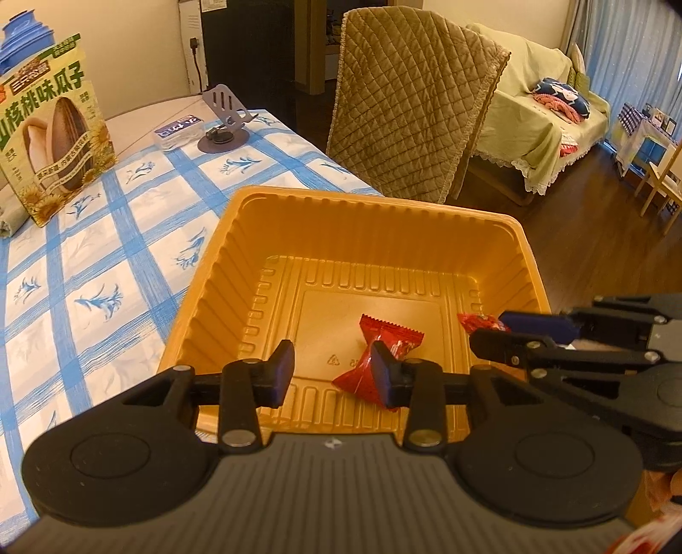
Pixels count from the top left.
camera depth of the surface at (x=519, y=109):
1288 millimeters
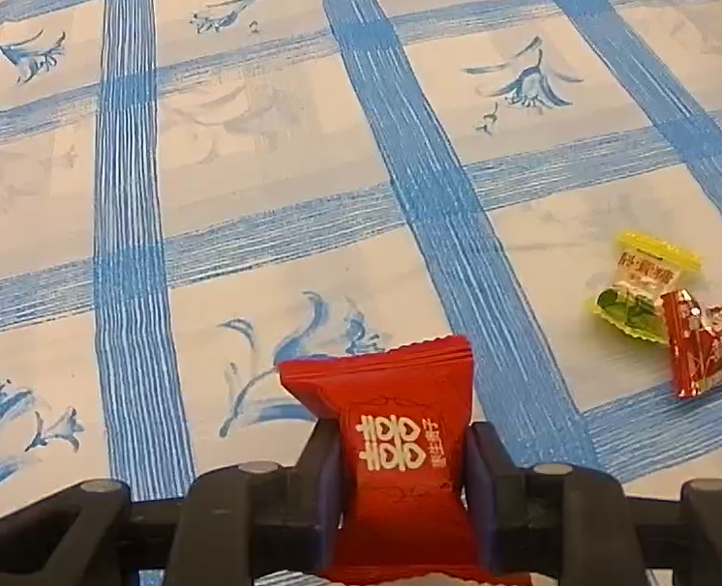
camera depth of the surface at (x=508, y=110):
294 millimeters
